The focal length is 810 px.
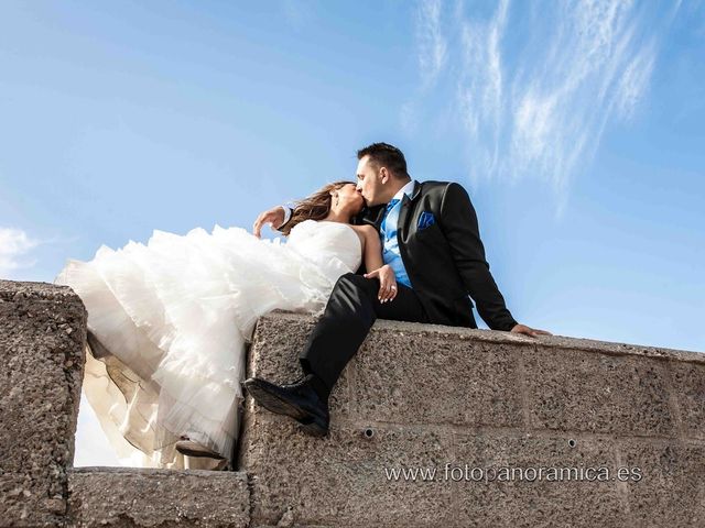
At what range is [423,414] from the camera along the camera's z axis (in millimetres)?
3664

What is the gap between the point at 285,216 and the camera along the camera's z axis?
200 inches

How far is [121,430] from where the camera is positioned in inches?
153

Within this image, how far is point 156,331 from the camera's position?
12.0 ft

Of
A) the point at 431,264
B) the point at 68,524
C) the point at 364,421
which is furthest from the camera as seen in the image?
the point at 431,264

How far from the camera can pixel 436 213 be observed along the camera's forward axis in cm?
449

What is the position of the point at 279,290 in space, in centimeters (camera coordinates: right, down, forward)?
(-34, 12, 373)

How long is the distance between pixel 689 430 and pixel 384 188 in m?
2.18

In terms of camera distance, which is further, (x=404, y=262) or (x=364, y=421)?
(x=404, y=262)

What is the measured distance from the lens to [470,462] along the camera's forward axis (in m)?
3.66

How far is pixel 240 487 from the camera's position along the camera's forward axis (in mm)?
3227

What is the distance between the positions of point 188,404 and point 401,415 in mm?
933

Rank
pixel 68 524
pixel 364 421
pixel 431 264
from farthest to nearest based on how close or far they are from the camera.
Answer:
pixel 431 264 > pixel 364 421 > pixel 68 524

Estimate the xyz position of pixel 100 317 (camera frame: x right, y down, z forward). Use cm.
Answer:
(-113, 24, 366)

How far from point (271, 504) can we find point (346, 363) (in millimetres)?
668

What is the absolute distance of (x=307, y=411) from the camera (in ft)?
10.8

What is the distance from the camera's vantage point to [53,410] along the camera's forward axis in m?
3.08

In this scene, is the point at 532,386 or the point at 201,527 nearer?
the point at 201,527

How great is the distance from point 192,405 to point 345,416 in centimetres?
65

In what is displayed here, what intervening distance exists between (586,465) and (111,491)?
2183mm

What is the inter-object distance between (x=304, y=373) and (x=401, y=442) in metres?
0.54

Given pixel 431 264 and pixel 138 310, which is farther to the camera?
pixel 431 264

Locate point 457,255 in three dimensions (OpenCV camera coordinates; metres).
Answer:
(0.57, -0.04, 4.38)
